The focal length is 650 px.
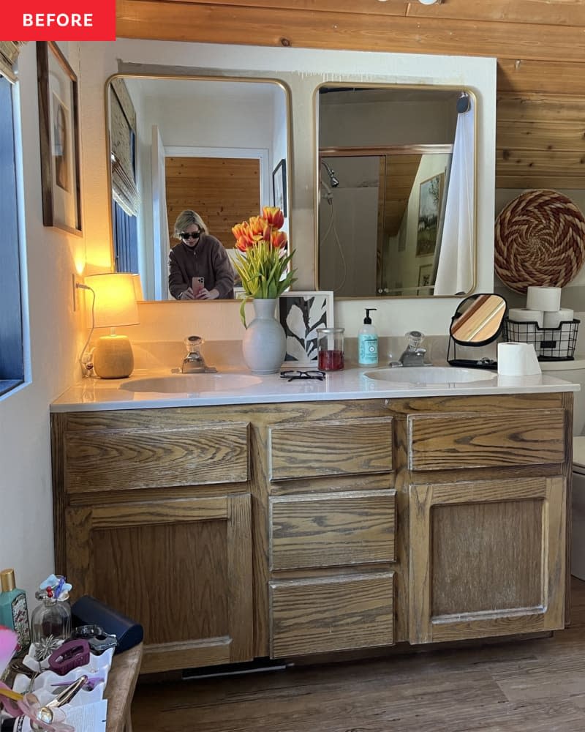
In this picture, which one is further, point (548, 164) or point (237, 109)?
point (548, 164)

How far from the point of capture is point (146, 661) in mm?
1706

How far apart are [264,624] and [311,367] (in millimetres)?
896

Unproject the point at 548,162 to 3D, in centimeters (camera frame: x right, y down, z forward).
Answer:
(108, -86, 273)

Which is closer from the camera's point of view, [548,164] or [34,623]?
[34,623]

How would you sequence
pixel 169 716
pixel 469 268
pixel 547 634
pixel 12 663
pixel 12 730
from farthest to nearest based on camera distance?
pixel 469 268 → pixel 547 634 → pixel 169 716 → pixel 12 663 → pixel 12 730

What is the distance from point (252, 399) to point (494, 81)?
1.54 m

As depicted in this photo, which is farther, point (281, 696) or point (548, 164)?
point (548, 164)

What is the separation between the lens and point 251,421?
1721 mm

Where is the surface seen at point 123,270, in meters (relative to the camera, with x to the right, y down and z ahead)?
(-0.57, -0.32, 2.17)

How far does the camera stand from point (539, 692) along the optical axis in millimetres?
1754

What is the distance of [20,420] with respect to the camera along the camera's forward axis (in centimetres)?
134

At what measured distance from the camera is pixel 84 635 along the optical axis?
1.23 metres

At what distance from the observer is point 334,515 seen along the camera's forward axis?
1764mm

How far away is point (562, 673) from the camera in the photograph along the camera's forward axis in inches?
72.5

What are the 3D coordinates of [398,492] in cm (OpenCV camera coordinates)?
(30, 35, 181)

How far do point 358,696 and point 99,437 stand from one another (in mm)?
986

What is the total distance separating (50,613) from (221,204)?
1423 mm

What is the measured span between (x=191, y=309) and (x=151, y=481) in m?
0.77

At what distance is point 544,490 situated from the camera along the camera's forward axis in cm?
188

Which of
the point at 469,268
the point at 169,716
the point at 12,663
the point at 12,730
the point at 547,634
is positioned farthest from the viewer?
the point at 469,268

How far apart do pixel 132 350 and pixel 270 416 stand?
70 centimetres

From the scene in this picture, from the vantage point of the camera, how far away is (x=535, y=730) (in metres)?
1.59
